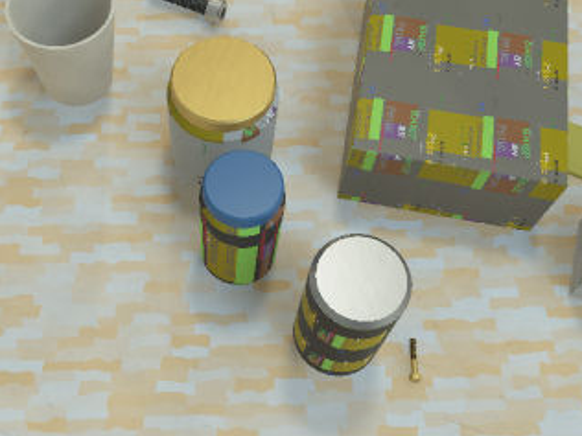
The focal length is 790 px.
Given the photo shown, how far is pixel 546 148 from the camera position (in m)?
0.621

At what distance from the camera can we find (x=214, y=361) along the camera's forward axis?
1.993 feet

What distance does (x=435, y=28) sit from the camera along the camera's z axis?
2.174 feet

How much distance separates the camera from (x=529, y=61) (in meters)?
0.655

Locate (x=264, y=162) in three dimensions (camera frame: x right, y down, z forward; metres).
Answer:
(-0.019, -0.038, 0.550)

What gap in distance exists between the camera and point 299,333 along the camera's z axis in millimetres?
587

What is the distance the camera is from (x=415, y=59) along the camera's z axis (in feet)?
2.123

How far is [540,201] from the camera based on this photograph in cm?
63.4

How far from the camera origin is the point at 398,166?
0.618 metres

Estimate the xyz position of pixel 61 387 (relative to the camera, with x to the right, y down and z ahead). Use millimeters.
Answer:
(-173, 128, 587)

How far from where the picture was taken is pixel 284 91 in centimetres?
72.2
